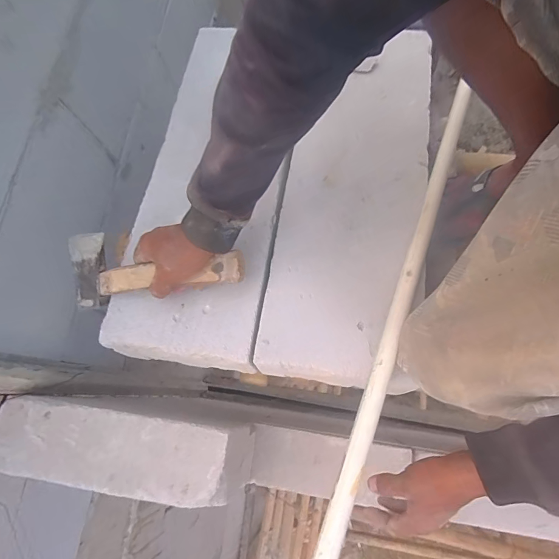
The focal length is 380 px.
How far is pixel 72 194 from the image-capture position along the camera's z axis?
668 millimetres

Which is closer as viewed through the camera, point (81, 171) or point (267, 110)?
point (267, 110)

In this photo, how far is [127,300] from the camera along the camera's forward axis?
49.2 cm

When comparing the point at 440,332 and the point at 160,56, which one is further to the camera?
the point at 160,56

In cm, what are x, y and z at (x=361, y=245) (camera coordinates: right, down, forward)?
(10.9, -4.5, 49.5)

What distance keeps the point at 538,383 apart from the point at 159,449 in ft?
1.434

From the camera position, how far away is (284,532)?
195.7cm

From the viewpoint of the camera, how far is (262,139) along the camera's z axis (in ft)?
1.083

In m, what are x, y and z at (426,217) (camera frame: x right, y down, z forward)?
(0.189, -0.079, 0.482)

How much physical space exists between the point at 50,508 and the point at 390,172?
2.706 feet

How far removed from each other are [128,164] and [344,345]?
1.991 ft

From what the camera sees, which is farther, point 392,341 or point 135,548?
point 135,548

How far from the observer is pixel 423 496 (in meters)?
0.387

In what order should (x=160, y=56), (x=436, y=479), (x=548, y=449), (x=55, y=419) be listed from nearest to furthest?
1. (x=548, y=449)
2. (x=436, y=479)
3. (x=55, y=419)
4. (x=160, y=56)

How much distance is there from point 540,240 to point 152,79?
912 mm

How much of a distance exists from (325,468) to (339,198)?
0.439 m

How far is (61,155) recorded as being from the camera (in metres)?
0.628

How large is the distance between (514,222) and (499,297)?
0.075 m

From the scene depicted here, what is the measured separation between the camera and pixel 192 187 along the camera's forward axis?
0.381 metres

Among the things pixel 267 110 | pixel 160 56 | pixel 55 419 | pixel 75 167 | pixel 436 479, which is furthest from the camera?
pixel 160 56

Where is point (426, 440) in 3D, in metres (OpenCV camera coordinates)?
(0.247, 0.270, 0.628)

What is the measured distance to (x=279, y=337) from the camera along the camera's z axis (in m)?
0.456

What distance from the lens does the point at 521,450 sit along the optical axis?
0.360 metres
